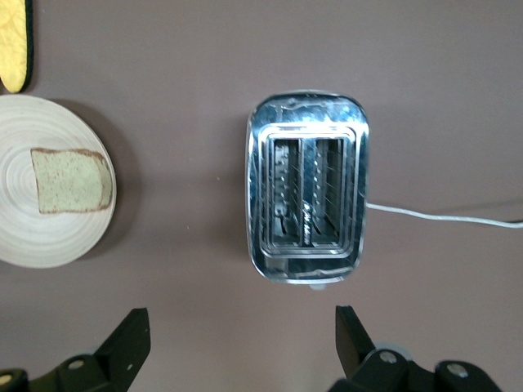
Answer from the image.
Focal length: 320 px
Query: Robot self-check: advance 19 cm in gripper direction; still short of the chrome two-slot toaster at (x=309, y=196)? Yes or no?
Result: yes
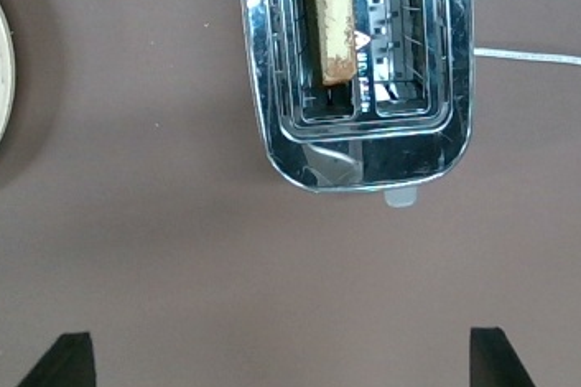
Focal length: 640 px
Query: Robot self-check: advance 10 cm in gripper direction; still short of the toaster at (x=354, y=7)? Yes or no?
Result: yes
